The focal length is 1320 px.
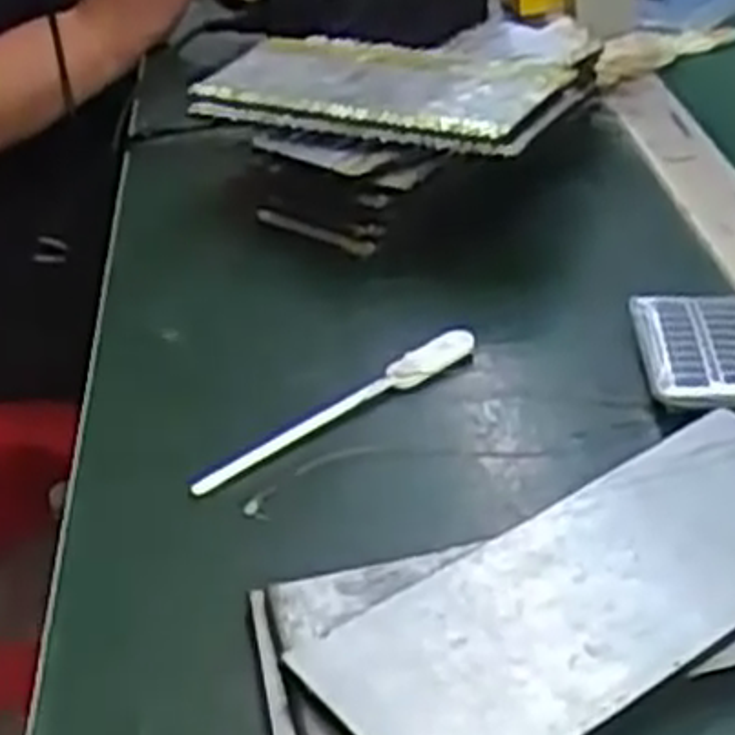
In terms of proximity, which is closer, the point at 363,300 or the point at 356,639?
the point at 356,639

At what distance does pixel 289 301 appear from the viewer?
25.52 inches

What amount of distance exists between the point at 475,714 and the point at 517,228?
0.32 meters

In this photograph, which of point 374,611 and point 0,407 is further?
point 0,407

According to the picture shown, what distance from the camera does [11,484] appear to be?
1.55m

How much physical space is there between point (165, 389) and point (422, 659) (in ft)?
0.71

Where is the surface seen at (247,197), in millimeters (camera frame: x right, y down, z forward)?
(-65, -91, 705)

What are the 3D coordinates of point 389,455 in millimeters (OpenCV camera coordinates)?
(9, 35, 529)

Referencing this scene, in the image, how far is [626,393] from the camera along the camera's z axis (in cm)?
55.2

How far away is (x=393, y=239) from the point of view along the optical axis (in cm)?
65.4

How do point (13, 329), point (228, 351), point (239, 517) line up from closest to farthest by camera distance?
point (239, 517), point (228, 351), point (13, 329)

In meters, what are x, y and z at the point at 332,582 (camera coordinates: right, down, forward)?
(-0.012, 0.073, 0.454)

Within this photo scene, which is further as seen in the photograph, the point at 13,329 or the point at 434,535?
the point at 13,329

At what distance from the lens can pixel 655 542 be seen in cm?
44.6

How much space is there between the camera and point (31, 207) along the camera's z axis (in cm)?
101.4

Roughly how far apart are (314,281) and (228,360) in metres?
0.08

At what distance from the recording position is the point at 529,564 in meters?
0.44

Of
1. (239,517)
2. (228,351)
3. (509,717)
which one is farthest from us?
(228,351)

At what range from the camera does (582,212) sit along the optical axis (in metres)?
0.70

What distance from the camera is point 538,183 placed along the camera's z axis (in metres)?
0.71

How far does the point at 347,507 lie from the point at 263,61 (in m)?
0.34

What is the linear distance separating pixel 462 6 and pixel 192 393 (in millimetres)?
358

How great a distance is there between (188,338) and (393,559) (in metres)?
0.20
